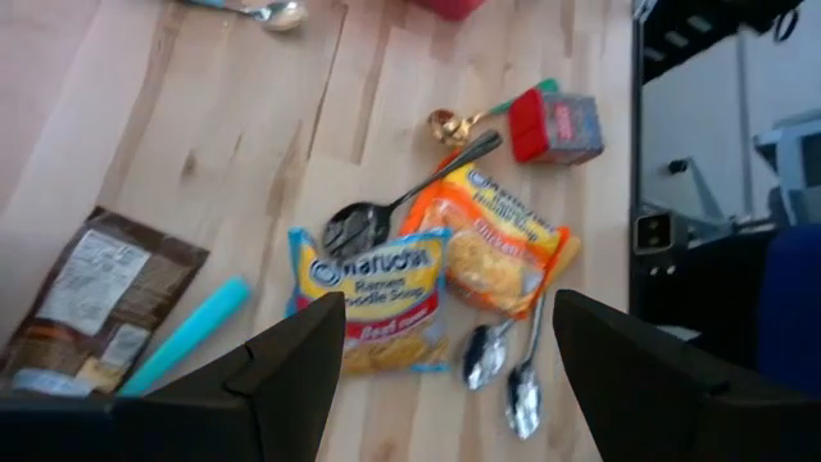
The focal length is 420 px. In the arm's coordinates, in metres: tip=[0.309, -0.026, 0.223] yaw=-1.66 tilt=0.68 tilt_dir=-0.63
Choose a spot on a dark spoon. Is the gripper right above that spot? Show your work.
Dark spoon: pixel (357, 229)
Where the gripper would land: (313, 321)
Offset right in the picture ≈ 0.027 m
Offset up in the picture ≈ 0.072 m
Picture right, in the arm's axes = (cos(yaw), sin(yaw)) = (cos(-1.66), sin(-1.66)) = (-0.089, -0.996)
Picture up, in the arm's axes = (-sin(yaw), cos(yaw)) = (0.996, -0.089)
Move = offset right × picture right + offset up × picture up = 0.027 × (-0.089, -0.996) + 0.072 × (0.996, -0.089) = (0.069, -0.033) m
Target = tip + move = (0.309, -0.026) + (0.069, -0.033) = (0.378, -0.059) m
Length of the move = √(0.069² + (-0.033)²) = 0.076 m
Lined up (within 0.02 m)? 0.076 ≥ 0.02, so no
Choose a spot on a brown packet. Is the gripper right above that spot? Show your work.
Brown packet: pixel (123, 270)
Where the gripper would land: (313, 321)
Offset right in the picture ≈ -0.130 m
Offset up in the picture ≈ 0.034 m
Picture right, in the arm's axes = (cos(yaw), sin(yaw)) = (cos(-1.66), sin(-1.66)) = (-0.089, -0.996)
Picture up, in the arm's axes = (-sin(yaw), cos(yaw)) = (0.996, -0.089)
Move = offset right × picture right + offset up × picture up = -0.130 × (-0.089, -0.996) + 0.034 × (0.996, -0.089) = (0.045, 0.126) m
Target = tip + move = (0.309, -0.026) + (0.045, 0.126) = (0.354, 0.100) m
Length of the move = √(0.045² + 0.126²) = 0.134 m
Lined up (within 0.02 m)? 0.134 ≥ 0.02, so no
